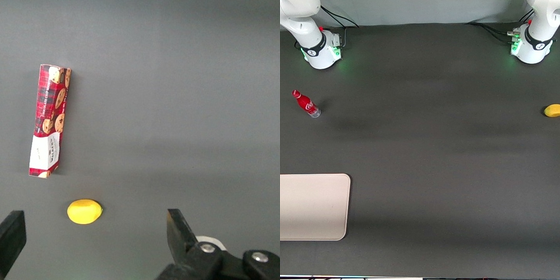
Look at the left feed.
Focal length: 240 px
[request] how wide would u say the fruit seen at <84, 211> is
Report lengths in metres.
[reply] Around 0.058 metres
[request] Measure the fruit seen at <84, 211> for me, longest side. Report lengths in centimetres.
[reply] Around 8.5 centimetres
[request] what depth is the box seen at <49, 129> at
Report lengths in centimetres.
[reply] Around 50.1 centimetres
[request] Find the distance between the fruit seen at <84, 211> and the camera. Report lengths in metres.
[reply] Around 0.569 metres
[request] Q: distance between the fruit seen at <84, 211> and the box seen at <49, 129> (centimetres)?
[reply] Around 21.3 centimetres
